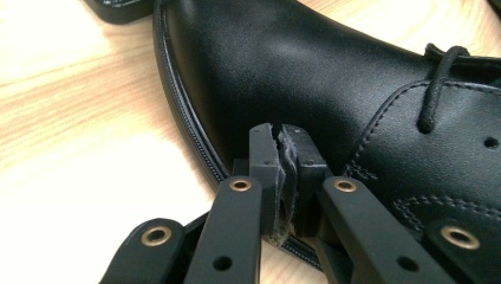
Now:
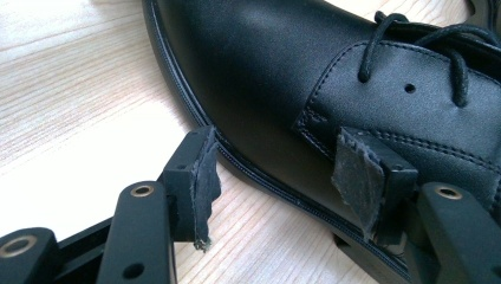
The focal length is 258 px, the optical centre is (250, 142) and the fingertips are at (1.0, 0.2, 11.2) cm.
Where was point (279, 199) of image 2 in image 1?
[305, 265]
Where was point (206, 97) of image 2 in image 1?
[223, 144]
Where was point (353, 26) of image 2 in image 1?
[404, 60]
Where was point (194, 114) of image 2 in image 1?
[208, 162]
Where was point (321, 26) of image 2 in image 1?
[365, 60]
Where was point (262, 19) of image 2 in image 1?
[293, 53]
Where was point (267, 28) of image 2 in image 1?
[297, 65]
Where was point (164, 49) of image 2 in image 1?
[176, 87]
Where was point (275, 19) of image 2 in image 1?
[308, 53]
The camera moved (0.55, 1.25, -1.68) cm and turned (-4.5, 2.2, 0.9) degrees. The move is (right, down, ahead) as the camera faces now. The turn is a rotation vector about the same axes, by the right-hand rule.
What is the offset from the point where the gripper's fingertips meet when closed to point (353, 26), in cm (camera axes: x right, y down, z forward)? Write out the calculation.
Match in image 1: (404, 60)
Lens distortion: small
Without the rotation = (404, 60) rotated by (4.5, -2.2, -0.9) degrees = (394, 37)
Parallax in x = 394 − 353 = 41 px
Pixels from centre = 394 − 250 = 144 px
Depth = (focal length × move right − pixels from centre × move ahead) ÷ parallax = (258 × 0.55 − 144 × (-1.68)) ÷ 41 = (141.9 − (-241.92)) ÷ 41 = 383.82 ÷ 41 = 9.4 cm
Right of the camera = (x − centre x) × depth ÷ focal length = (353 − 250) × 9.4 ÷ 258 = 3.8 cm
Down from the camera = (y − centre y) × depth ÷ focal length = (26 − 142) × 9.4 ÷ 258 = -4.2 cm
Offset = (right, down, depth) − fingertips = (3.8, -4.2, 9.4) − (1.0, 0.2, 11.2) = (2.8, -4.4, -1.8) cm
Between the fingers? no
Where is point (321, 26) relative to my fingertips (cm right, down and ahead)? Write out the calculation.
Match in image 1: (365, 60)
Lens distortion: small
Without the rotation = (365, 60) rotated by (4.5, -2.2, -0.9) degrees = (355, 37)
Parallax in x = 355 − 321 = 34 px
Pixels from centre = 355 − 250 = 105 px
Depth = (focal length × move right − pixels from centre × move ahead) ÷ parallax = (258 × 0.55 − 105 × (-1.68)) ÷ 34 = (141.9 − (-176.4)) ÷ 34 = 318.3 ÷ 34 = 9.4 cm
Right of the camera = (x − centre x) × depth ÷ focal length = (321 − 250) × 9.4 ÷ 258 = 2.6 cm
Down from the camera = (y − centre y) × depth ÷ focal length = (26 − 142) × 9.4 ÷ 258 = -4.2 cm
Offset = (right, down, depth) − fingertips = (2.6, -4.2, 9.4) − (1.0, 0.2, 11.2) = (1.6, -4.4, -1.8) cm
Between the fingers? no
